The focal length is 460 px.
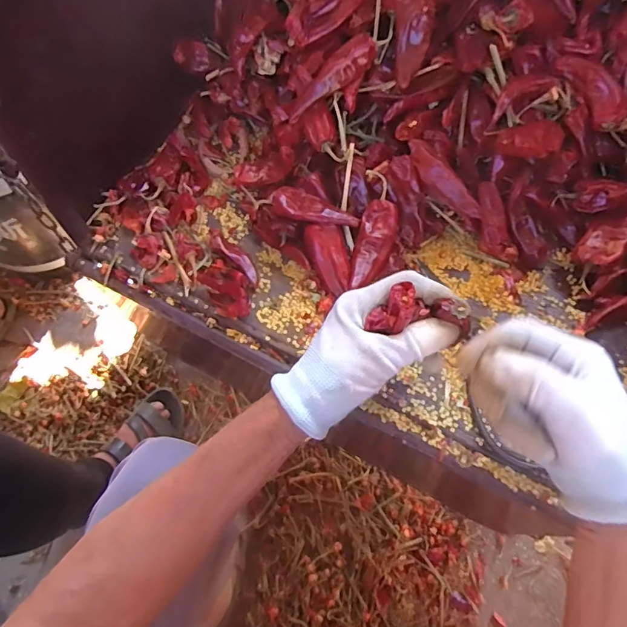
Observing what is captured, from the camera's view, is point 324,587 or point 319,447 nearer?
point 324,587

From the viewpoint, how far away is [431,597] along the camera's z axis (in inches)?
27.65

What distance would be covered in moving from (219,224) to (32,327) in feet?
1.993

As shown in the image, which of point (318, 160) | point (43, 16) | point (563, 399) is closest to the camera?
point (563, 399)

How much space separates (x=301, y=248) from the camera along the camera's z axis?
0.437 meters

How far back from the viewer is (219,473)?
308 millimetres

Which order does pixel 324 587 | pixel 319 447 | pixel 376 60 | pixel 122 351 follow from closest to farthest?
pixel 376 60 < pixel 324 587 < pixel 319 447 < pixel 122 351

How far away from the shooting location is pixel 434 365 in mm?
336

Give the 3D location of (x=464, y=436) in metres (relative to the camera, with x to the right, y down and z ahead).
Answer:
(0.120, 0.097, 0.368)

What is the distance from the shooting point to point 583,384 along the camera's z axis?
0.268 metres

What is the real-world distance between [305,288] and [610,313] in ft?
0.869

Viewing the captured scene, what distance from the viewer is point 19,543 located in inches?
18.78

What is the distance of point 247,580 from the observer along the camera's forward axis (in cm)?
68.6

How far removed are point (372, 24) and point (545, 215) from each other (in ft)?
0.783

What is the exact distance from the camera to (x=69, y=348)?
86.5cm

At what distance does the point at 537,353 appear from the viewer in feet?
0.915

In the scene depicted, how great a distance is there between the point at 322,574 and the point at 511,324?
1.805 feet

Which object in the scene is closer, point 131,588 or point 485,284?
point 131,588

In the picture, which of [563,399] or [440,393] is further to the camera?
[440,393]

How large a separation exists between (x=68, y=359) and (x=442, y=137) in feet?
2.488

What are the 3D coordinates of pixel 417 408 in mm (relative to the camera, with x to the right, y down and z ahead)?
(84, 77, 376)

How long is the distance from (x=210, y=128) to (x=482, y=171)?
293 millimetres

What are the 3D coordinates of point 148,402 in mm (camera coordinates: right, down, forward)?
(-287, 155, 806)
